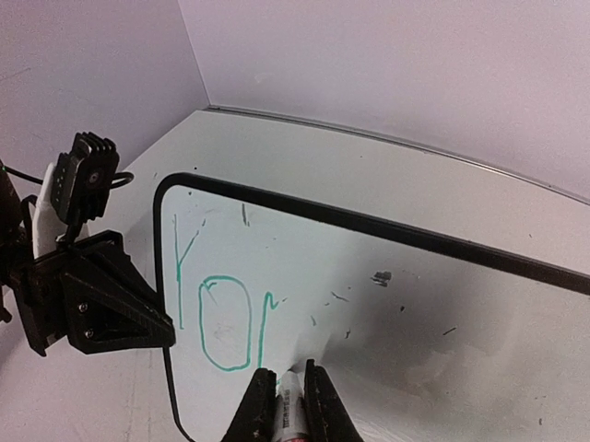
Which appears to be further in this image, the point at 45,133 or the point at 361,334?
the point at 45,133

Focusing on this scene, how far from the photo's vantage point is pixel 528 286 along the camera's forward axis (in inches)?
3.09

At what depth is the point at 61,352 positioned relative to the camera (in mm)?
293

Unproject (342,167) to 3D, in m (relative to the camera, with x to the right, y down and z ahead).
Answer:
(0.075, -0.077, 0.431)

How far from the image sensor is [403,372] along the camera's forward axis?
106 mm

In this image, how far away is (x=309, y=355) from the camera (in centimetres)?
12.6

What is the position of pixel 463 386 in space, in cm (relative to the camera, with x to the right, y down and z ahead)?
(6.5, 6.1, 9.5)

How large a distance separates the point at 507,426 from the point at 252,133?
524 mm

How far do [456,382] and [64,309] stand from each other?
0.220 meters

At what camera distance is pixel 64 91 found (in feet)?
1.324

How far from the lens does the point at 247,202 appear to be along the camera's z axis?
4.87 inches

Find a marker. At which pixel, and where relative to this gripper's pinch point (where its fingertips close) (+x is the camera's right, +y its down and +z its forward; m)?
[292, 412], offset (-0.001, -0.004, -0.024)

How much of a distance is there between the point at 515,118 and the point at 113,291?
485mm

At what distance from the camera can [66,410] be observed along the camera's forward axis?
9.56 inches

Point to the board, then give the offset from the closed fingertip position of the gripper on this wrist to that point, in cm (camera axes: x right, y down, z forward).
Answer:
(415,295), offset (4.0, -2.7, 0.5)

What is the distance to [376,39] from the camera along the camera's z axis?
1.272 feet

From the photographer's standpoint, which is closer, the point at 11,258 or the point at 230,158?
the point at 11,258

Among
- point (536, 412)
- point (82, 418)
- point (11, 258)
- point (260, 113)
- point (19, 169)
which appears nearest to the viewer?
point (536, 412)

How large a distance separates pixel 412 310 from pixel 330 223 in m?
0.042
